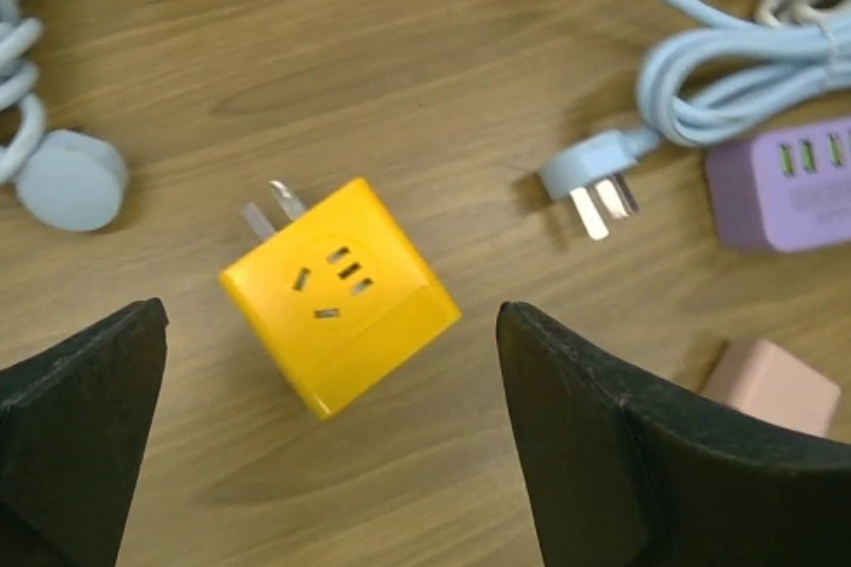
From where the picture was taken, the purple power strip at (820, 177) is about 0.267 meters away.
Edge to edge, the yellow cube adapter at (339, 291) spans 0.058 meters.
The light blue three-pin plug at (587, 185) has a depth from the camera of 0.271 meters.
